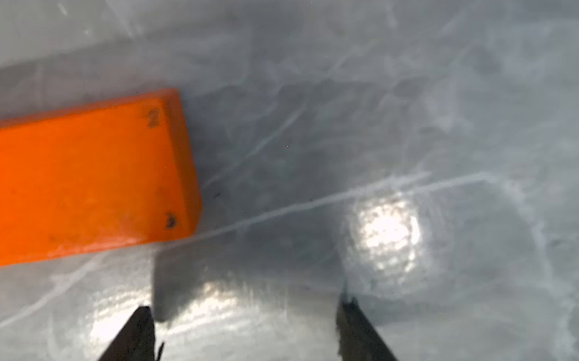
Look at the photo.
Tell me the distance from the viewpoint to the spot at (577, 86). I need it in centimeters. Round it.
9
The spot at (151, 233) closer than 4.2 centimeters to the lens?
no
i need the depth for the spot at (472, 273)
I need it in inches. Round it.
4
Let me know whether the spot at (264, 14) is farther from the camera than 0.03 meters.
yes
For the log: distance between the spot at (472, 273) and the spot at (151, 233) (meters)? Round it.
0.08
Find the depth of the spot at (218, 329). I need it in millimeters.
109
